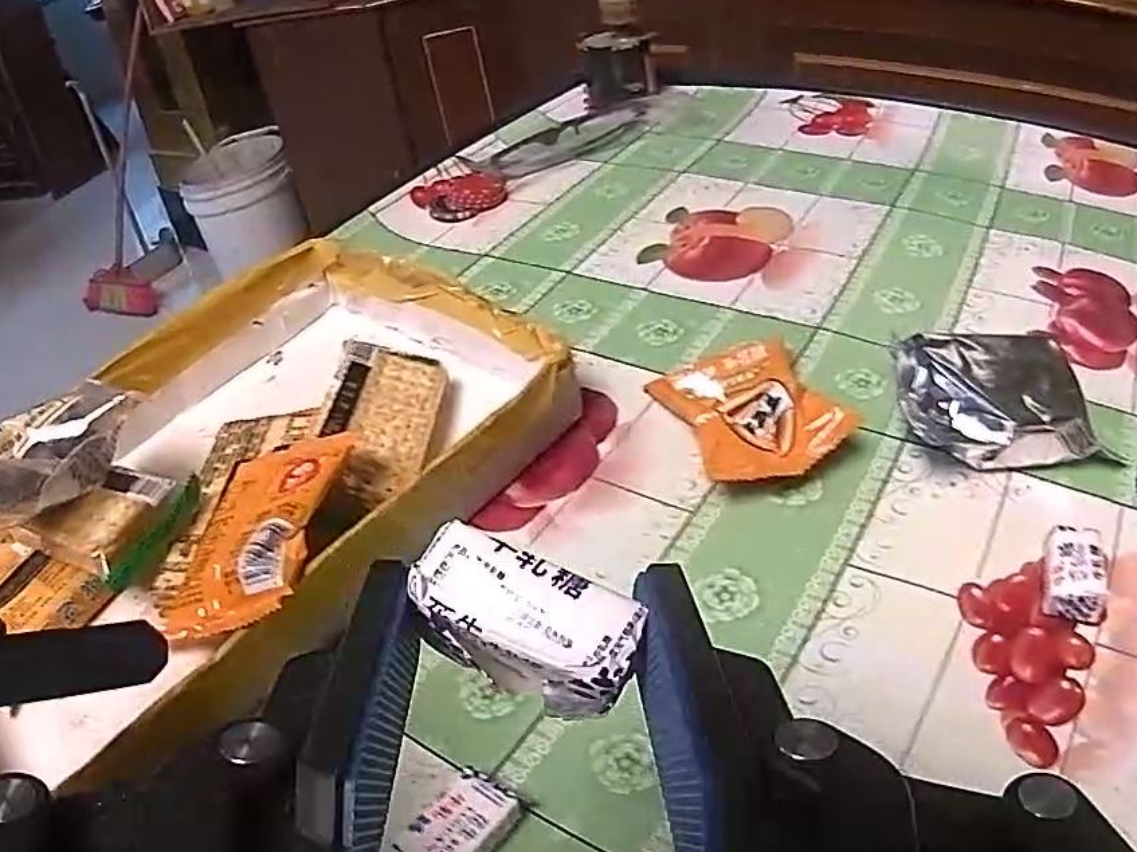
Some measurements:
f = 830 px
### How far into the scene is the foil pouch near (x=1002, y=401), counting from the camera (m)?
~0.269m.

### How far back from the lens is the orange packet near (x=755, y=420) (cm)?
~30.8cm.

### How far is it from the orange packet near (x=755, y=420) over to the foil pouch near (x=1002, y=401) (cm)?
~9.7cm.

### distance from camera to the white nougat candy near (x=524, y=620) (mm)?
~108mm.

